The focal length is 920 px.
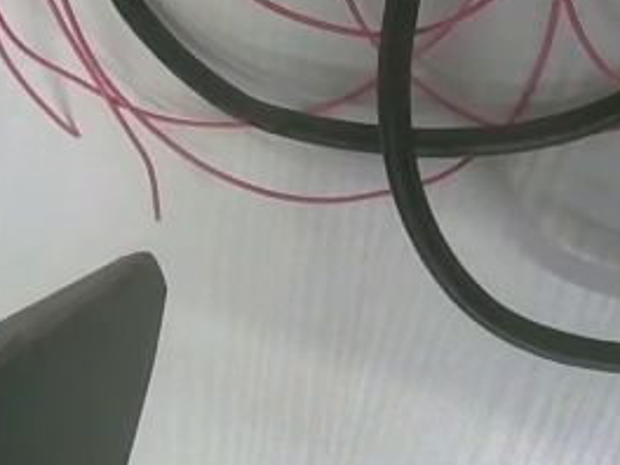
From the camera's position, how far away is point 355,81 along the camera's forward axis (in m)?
0.181

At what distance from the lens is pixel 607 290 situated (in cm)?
17.5

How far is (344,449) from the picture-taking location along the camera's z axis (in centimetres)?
21.7

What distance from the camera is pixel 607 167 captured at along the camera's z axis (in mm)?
166

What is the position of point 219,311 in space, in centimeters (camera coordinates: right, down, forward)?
(-2.0, 1.7, 21.7)

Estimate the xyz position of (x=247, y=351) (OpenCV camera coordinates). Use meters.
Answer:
(-0.013, 0.026, 0.218)

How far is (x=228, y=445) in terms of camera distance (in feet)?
0.760

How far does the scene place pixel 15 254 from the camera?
0.781 feet

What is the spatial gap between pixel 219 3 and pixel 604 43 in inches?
3.06

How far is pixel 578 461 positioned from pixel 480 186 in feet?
0.209

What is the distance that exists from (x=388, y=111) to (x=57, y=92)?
0.092m

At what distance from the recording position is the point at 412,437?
208 mm

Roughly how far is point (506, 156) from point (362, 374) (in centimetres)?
6.2

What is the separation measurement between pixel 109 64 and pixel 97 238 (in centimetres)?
4.3

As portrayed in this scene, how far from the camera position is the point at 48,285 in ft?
0.779

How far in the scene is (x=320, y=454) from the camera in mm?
221

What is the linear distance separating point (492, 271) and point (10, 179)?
0.119 metres

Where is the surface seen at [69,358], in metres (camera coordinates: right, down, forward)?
(-0.029, 0.015, 0.120)
